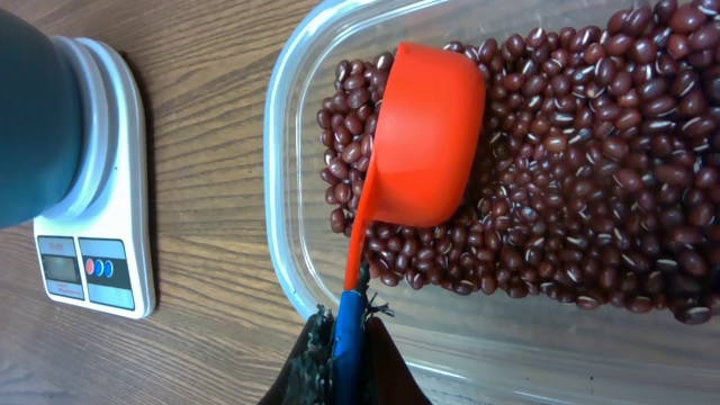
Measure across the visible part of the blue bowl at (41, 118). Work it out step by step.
True span ≈ 12.0 cm
Edges: (41, 33), (41, 213)
Apparent span = 213 − 33 = 180 px
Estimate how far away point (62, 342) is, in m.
0.358
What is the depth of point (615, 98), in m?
0.115
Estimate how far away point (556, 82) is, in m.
0.121
